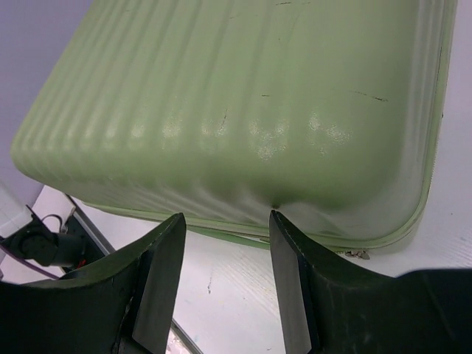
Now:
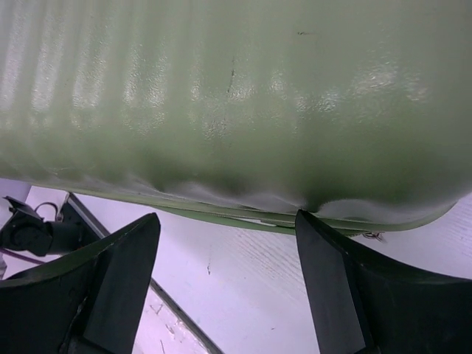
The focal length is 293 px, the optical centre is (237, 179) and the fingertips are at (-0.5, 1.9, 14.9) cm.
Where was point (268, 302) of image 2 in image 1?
[265, 323]
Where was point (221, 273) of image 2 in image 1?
[221, 293]
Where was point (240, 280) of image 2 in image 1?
[239, 300]
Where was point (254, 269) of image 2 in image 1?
[253, 290]
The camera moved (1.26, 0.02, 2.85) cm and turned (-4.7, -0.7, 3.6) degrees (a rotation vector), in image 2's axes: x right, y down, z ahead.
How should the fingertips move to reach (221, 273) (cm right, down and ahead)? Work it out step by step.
Same point in image 1: (221, 293)
Lens distortion: small
With the camera's turn undone = (221, 293) rotated by (4.7, 0.7, -3.6) degrees = (231, 267)
Shift in x = 231 − 221 = 10 px
Pixels from centre = 231 − 237 = -6 px
Depth = (focal length × move right − pixels from centre × move ahead) / shift = (293 × 1.26 − (-6) × 2.85) / 10 = (369.18 − (-17.1)) / 10 = 386.28 / 10 = 38.6 cm
Right of the camera ≈ -2.1 cm
Down from the camera ≈ 12.6 cm
From the fingertips = (right, down, depth) − fingertips = (-2.1, 12.6, 38.6) − (-0.5, 1.9, 14.9) = (-1.6, 10.7, 23.7) cm
Between the fingers? no
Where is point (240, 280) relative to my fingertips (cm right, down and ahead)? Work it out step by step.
Same point in image 1: (239, 300)
Lens distortion: small
With the camera's turn undone = (239, 300) rotated by (4.7, 0.7, -3.6) degrees = (249, 272)
Shift in x = 249 − 240 = 9 px, too small to triangulate
Depth by eye ≈ 36.5 cm
Right of the camera = (x − centre x) × depth / focal length = (240 − 237) × 36.5 / 293 = 0.4 cm
Down from the camera = (y − centre y) × depth / focal length = (280 − 179) × 36.5 / 293 = 12.6 cm
From the fingertips = (right, down, depth) − fingertips = (0.4, 12.6, 36.5) − (-0.5, 1.9, 14.9) = (0.9, 10.7, 21.6) cm
Between the fingers? no
